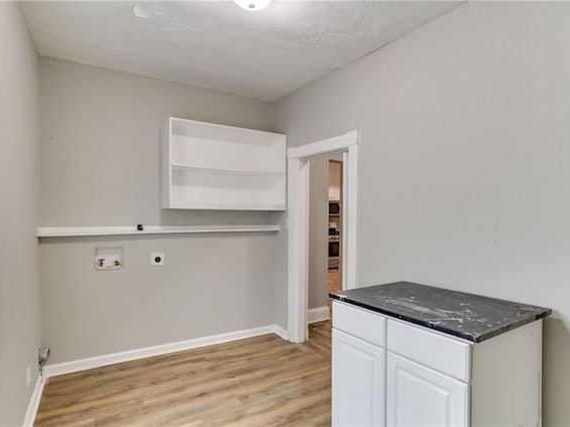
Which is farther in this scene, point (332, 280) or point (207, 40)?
point (332, 280)

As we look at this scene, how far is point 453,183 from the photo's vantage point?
2104 millimetres

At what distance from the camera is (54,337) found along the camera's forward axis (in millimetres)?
2723

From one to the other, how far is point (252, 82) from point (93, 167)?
1.64 meters

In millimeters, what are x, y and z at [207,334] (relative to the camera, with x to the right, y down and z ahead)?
(-790, 1226, 3405)

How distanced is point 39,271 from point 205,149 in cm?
174

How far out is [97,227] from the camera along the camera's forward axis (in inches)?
113

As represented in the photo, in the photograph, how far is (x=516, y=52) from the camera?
1.82 meters

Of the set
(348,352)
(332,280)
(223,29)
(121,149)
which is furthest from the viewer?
(332,280)

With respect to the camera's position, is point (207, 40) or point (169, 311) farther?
point (169, 311)

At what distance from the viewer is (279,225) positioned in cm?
371

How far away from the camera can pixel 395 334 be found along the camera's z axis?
1.62 metres

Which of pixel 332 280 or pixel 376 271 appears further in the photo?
pixel 332 280

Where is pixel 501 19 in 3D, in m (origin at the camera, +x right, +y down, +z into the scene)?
(1.17, -1.06, 1.87)

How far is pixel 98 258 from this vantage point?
2892 millimetres

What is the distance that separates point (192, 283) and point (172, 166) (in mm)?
1155

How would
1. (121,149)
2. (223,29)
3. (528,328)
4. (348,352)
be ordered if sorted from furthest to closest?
1. (121,149)
2. (223,29)
3. (348,352)
4. (528,328)

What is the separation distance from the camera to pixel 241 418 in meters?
2.20

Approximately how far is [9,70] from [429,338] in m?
2.46

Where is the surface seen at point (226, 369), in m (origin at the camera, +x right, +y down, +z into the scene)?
(-0.50, 1.34, 2.88)

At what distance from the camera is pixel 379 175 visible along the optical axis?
256cm

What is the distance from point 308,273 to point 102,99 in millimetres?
2719

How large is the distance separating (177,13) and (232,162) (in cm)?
155
